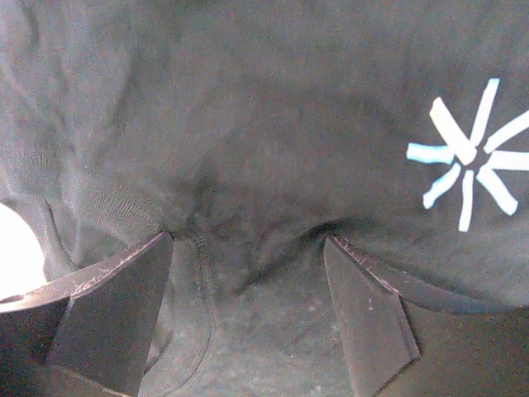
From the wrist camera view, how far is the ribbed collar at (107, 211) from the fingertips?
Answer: Roughly 6.8 cm
